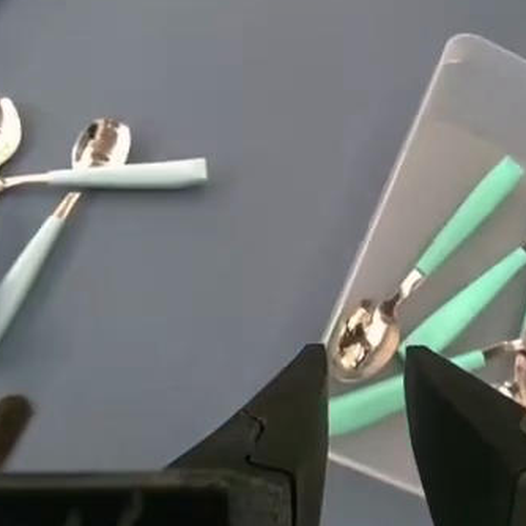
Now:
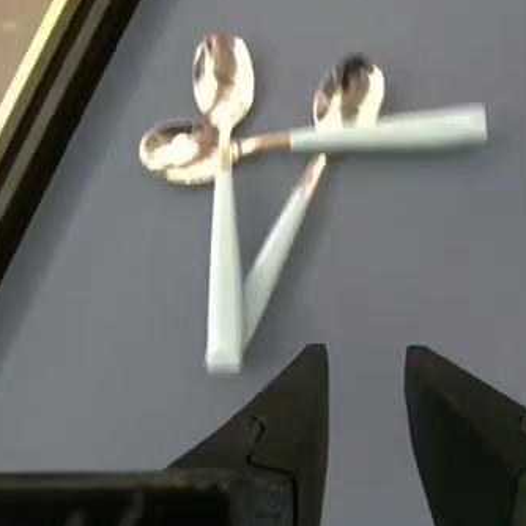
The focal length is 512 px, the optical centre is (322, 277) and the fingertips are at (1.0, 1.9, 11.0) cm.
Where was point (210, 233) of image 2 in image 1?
out of view
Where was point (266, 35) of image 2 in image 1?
[35, 99]
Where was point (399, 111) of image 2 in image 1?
[143, 161]
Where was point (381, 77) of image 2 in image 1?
[128, 133]
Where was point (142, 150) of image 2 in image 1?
out of view
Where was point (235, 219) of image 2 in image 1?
out of view
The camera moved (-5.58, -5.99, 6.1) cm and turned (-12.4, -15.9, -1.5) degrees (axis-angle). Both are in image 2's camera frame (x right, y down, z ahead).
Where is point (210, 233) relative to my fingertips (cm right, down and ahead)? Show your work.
Same point in image 1: out of view, so can't triangulate
Estimated depth ≈ 24.2 cm
Right of the camera = (x - centre x) · depth / focal length = (210 - 322) · 24.2 / 512 = -5.3 cm
Down from the camera = (y - centre y) · depth / focal length = (233 - 277) · 24.2 / 512 = -2.1 cm
Offset = (right, down, depth) - fingertips = (-5.3, -2.1, 24.2) - (1.0, 1.9, 11.0) = (-6.3, -4.0, 13.2) cm
Between the fingers? no
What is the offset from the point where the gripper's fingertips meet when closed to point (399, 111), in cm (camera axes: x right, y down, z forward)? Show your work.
Same point in image 1: (143, 161)
Lens distortion: small
Without the rotation = (143, 161) rotated by (12.4, 15.9, 1.5) degrees = (289, 43)
Disparity in x = 289 - 399 = -110 px
Pixels from centre = 289 - 322 = -33 px
Depth = (focal length · move right - pixels from centre · move ahead) / disparity = (512 · (-5.58) - (-33) · 6.1) / (-110) = (-2856.96 - (-201.3)) / (-110) = -2655.66 / (-110) = 24.1 cm
Right of the camera = (x - centre x) · depth / focal length = (399 - 322) · 24.1 / 512 = 3.6 cm
Down from the camera = (y - centre y) · depth / focal length = (111 - 277) · 24.1 / 512 = -7.8 cm
Offset = (right, down, depth) - fingertips = (3.6, -7.8, 24.1) - (1.0, 1.9, 11.0) = (2.6, -9.7, 13.1) cm
Between the fingers? no
